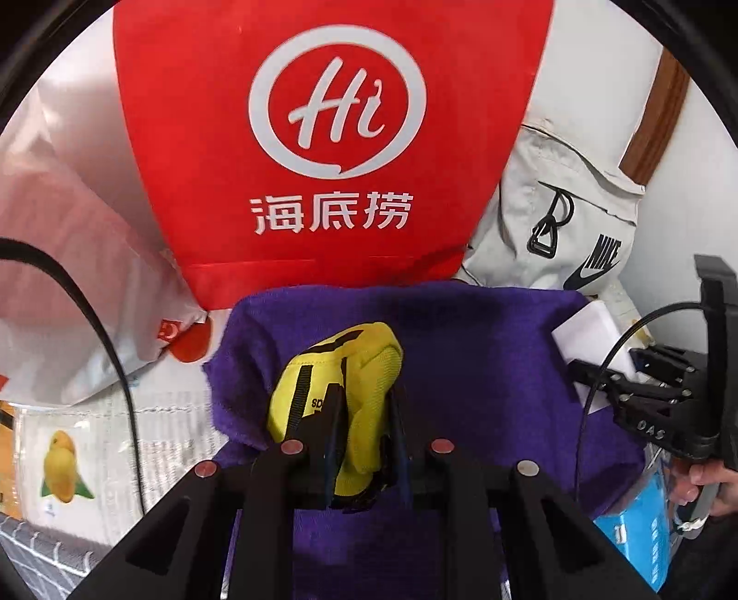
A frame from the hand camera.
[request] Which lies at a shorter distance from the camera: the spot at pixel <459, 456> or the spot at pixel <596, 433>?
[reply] The spot at pixel <459, 456>
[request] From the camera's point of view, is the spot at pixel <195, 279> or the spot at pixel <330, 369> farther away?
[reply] The spot at pixel <195, 279>
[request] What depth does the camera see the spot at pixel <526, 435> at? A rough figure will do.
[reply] 0.18 m
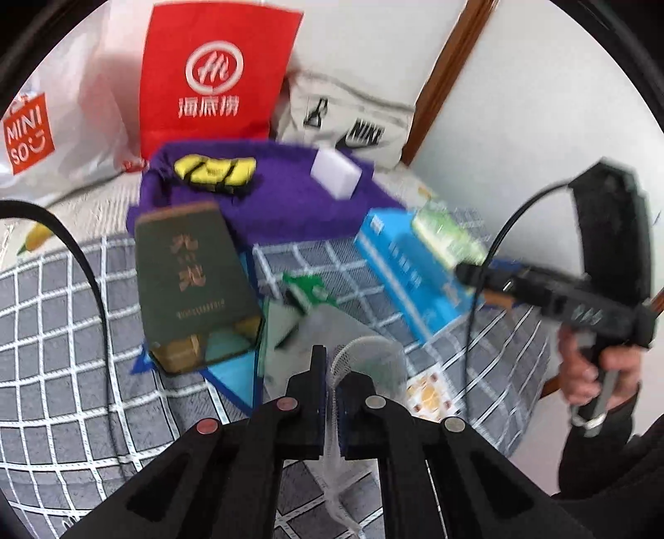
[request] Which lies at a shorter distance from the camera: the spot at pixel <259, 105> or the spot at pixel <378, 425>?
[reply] The spot at pixel <378, 425>
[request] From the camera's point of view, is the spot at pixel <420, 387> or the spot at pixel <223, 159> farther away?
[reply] The spot at pixel <223, 159>
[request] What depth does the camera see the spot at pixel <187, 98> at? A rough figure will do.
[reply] 0.25 m
